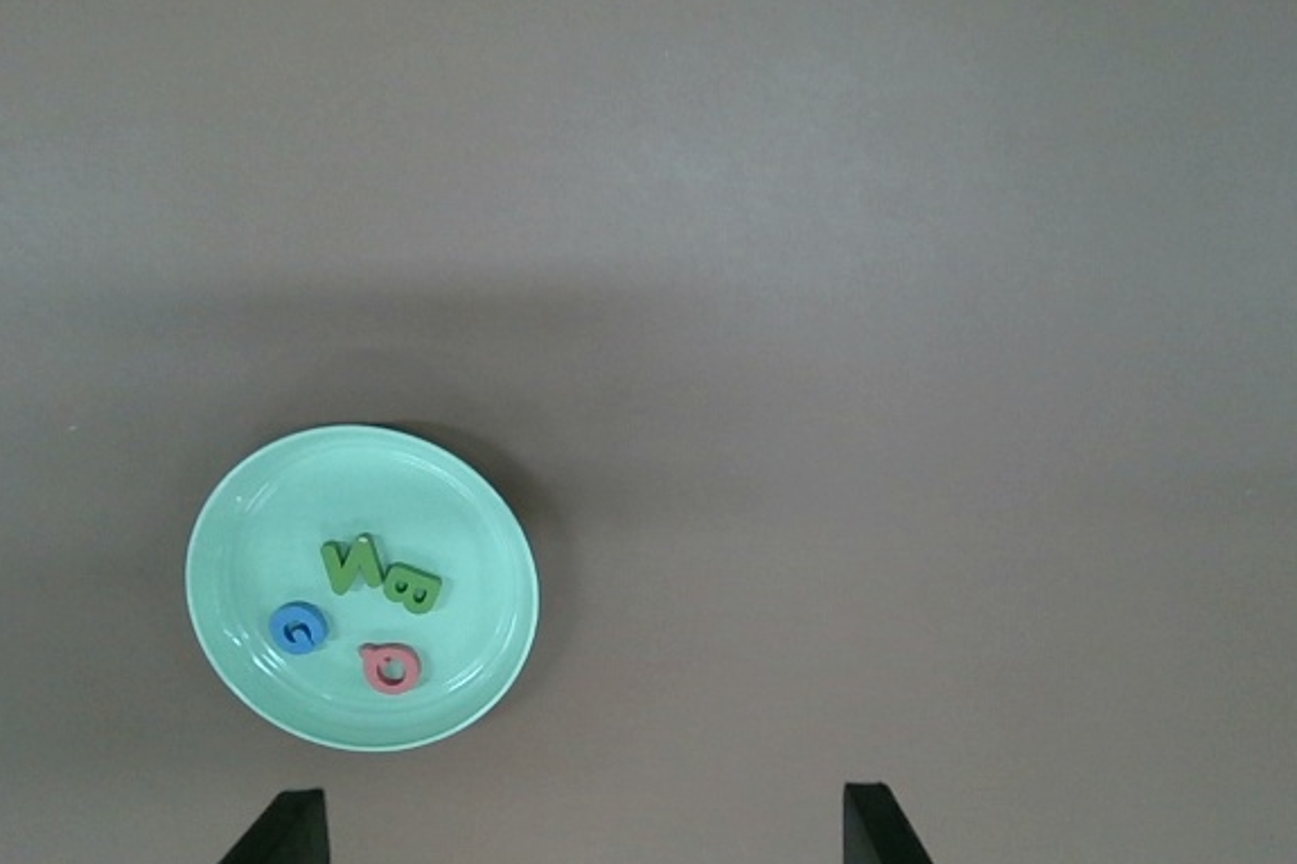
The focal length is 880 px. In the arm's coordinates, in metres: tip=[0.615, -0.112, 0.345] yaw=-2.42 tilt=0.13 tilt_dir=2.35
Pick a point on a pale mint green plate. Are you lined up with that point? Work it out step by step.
Pale mint green plate: pixel (334, 483)
Where the gripper would land: (613, 438)
Error right in the picture: about -0.160 m
Error up in the picture: about -0.023 m
Picture right, in the arm's axes = (cos(yaw), sin(yaw)) = (cos(-2.42), sin(-2.42)) = (-0.751, -0.661)
Picture up, in the arm's axes = (-sin(yaw), cos(yaw)) = (0.661, -0.751)
Move = error right * picture right + error up * picture up = -0.160 * (-0.751, -0.661) + (-0.023) * (0.661, -0.751) = (0.105, 0.123) m
Target = tip + move = (0.615, -0.112) + (0.105, 0.123) = (0.720, 0.011) m
Distance to move = sqrt(0.105^2 + 0.123^2) = 0.162 m
Lined up (within 0.02 m)? 0.162 >= 0.02, so no
